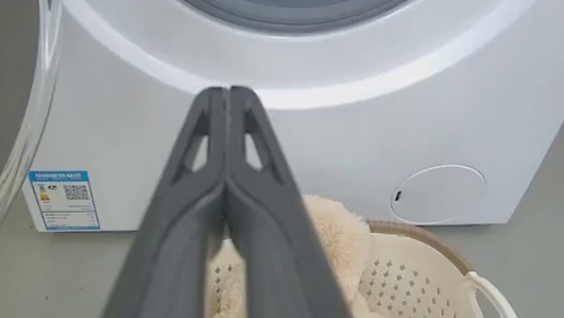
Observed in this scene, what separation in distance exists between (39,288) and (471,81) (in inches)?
21.68

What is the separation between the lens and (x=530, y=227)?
29.75 inches

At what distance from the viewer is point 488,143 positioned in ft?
1.978

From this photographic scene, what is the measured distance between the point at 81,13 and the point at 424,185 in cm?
43.4

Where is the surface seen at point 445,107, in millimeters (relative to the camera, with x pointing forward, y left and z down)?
(559, -169, -54)

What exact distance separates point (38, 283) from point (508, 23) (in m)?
0.602

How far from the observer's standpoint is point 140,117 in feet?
1.739

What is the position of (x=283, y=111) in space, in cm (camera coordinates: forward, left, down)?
(53.9, 0.1, -4.9)

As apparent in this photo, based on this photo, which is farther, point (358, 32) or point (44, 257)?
point (44, 257)

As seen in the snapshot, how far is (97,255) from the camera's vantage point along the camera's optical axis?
67.5 centimetres

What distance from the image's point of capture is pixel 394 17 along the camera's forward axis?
0.494 meters

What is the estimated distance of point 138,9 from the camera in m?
0.460

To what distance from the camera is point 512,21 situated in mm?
486

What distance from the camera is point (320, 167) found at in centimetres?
60.8

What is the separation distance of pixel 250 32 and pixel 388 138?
0.653 feet

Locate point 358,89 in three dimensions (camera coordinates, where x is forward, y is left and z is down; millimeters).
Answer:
(539, -76, -71)

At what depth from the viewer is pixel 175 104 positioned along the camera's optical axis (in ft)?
1.707

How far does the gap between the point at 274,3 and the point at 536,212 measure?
516mm

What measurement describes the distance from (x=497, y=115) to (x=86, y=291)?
1.690 ft
